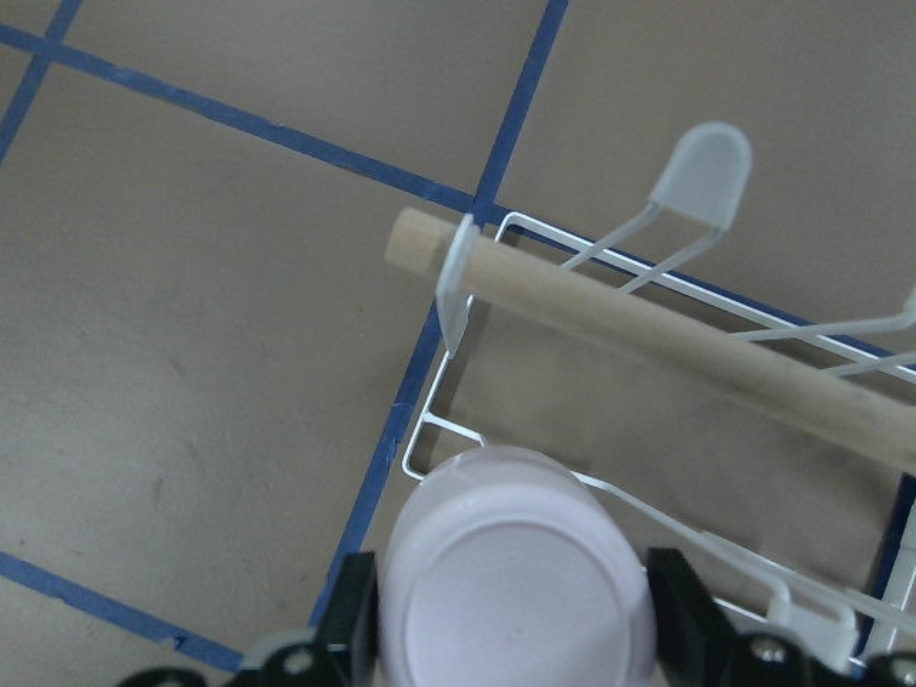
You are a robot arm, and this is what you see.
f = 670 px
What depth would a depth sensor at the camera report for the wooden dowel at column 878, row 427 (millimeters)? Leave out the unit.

139

